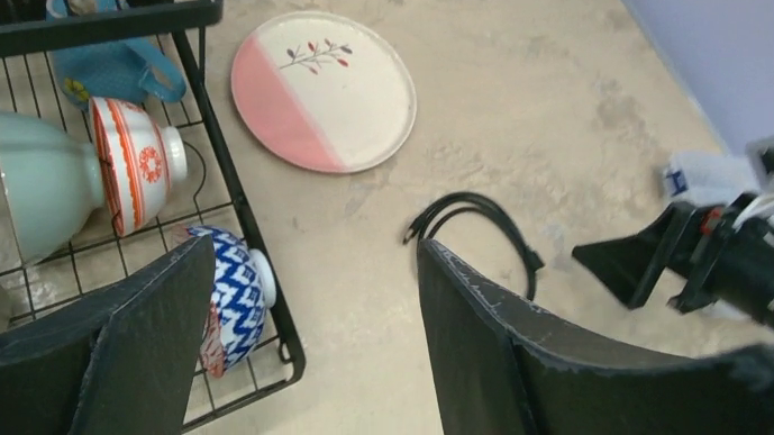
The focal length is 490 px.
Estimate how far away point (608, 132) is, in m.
0.64
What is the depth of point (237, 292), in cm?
32.4
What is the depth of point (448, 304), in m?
0.11
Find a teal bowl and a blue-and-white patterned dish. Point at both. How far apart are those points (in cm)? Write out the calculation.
Teal bowl: at (49, 165), depth: about 32.9 cm
Blue-and-white patterned dish: at (244, 283), depth: about 33.1 cm
Offset across the image: about 15.5 cm
Depth offset = 33.1 - 32.9 = 0.2 cm
Distance = sqrt(offset across the image^2 + depth offset^2) = sqrt(15.5^2 + 0.2^2) = 15.5 cm
